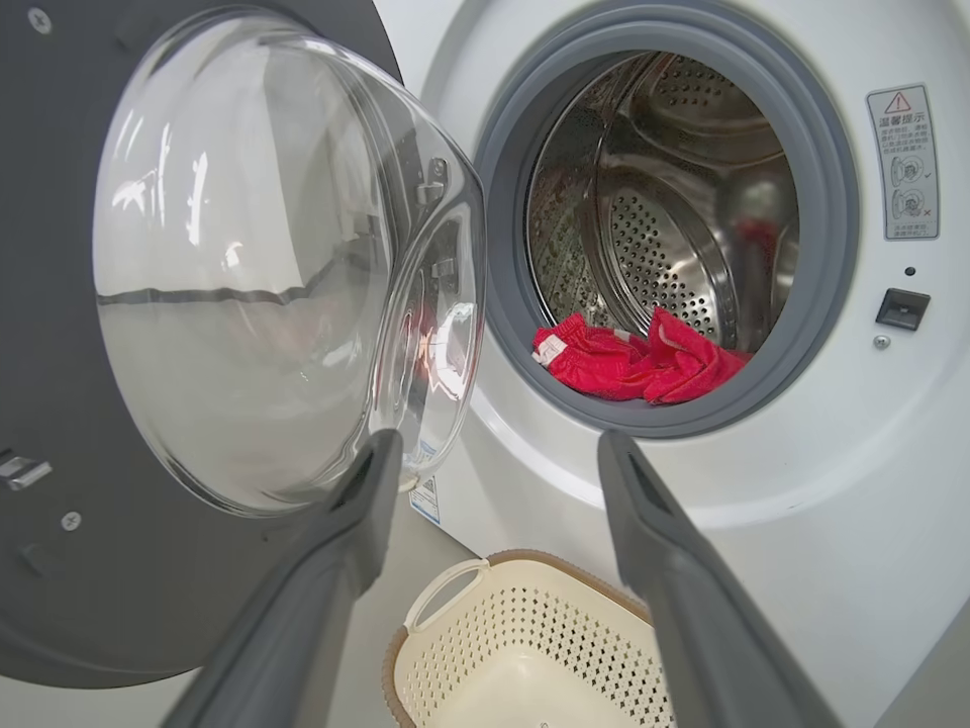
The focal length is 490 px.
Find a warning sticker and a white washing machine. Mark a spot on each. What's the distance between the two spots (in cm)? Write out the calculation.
Warning sticker: at (899, 107), depth ≈ 24.7 cm
White washing machine: at (863, 150), depth ≈ 26.5 cm
Gap in the image plane ≈ 1.7 cm
Depth gap = 26.5 - 24.7 = 1.8 cm
Total distance = √(gap in the image plane² + depth gap²) = √(1.7² + 1.8²) = 2.5 cm
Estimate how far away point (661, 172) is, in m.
0.68
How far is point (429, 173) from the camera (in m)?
0.32
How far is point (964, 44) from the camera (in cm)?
21.3
